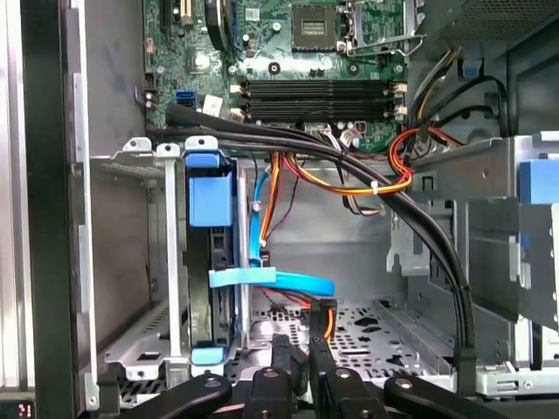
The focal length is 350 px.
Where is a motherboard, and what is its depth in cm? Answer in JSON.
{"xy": [253, 61], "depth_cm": 32.1}
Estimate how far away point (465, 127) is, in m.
0.34
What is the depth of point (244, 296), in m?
0.20
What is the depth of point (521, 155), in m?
0.18
